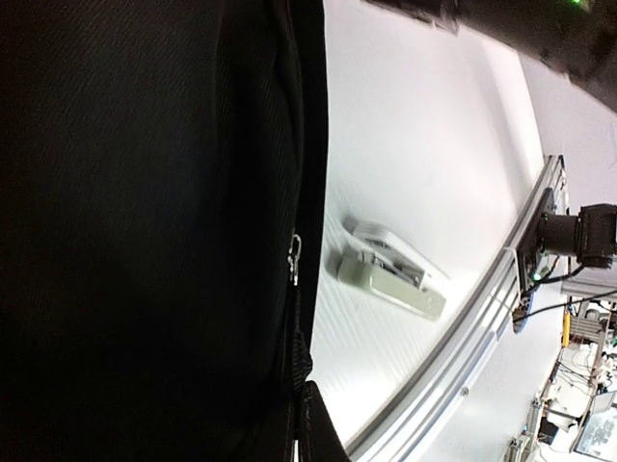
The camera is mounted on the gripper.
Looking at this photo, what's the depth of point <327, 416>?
71 mm.
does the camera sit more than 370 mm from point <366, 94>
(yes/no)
No.
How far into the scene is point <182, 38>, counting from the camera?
122 mm.
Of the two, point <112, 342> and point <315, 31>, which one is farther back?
Point <315, 31>.
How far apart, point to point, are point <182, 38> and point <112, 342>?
134 mm.
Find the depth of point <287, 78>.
148 mm.
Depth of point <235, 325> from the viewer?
142 mm.
